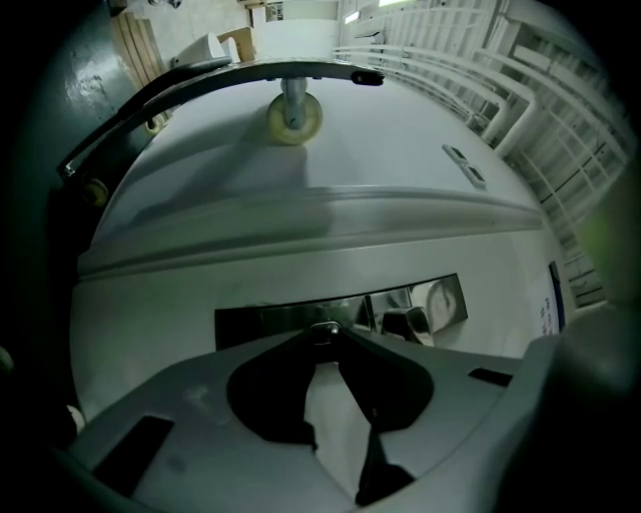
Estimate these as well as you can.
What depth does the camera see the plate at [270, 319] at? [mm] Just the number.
147

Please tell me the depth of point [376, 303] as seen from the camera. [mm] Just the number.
153

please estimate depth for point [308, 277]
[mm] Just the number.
173

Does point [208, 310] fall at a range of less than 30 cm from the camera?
yes

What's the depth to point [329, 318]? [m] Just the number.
0.147

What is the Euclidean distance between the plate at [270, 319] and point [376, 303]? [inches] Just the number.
4.4

